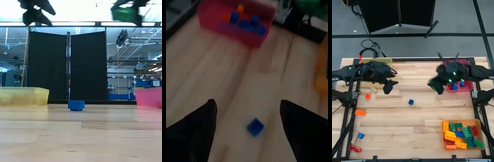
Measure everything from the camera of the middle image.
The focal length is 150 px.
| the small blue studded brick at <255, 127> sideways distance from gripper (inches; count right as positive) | 1.3 |
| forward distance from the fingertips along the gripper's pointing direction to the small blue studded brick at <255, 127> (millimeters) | 202 |
